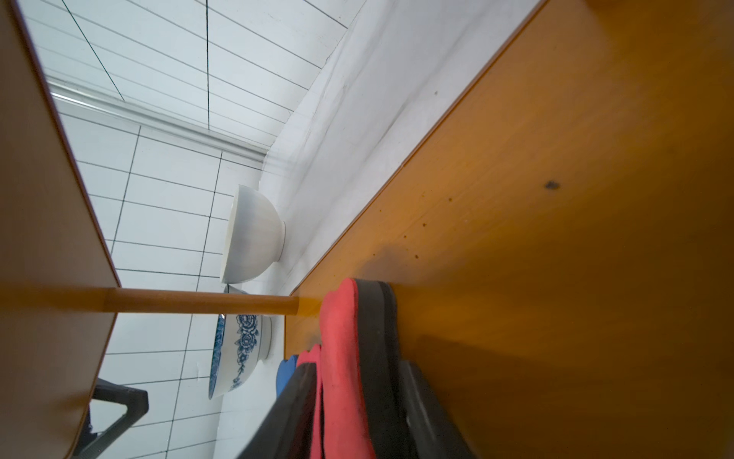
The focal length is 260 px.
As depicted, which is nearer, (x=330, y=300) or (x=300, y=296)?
(x=330, y=300)

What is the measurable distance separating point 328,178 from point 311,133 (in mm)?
111

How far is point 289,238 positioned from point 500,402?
11.29 inches

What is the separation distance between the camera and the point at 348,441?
84 millimetres

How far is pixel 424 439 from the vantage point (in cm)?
6.3

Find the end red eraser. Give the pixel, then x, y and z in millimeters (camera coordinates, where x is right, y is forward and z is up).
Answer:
(341, 337), at (-6, 102, -40)

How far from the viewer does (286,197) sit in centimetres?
38.7

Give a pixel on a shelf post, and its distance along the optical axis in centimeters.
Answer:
(199,306), 19.0 centimeters

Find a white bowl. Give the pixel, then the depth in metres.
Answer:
(255, 234), 0.304 metres

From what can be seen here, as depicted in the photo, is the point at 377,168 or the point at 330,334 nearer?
the point at 330,334

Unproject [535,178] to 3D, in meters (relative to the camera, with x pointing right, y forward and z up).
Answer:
(0.053, 0.076, 0.014)

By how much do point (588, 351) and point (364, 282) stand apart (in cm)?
7.5

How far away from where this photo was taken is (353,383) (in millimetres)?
91

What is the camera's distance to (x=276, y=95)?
440 mm

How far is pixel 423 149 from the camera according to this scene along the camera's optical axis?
123 millimetres

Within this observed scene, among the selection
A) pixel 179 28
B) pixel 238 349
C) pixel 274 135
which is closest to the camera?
pixel 238 349

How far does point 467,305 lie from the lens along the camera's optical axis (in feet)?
0.28

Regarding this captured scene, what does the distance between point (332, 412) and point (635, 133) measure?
0.379 ft

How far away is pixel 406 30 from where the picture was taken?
16.9 cm

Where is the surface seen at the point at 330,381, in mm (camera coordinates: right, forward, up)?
(-10, 99, -55)
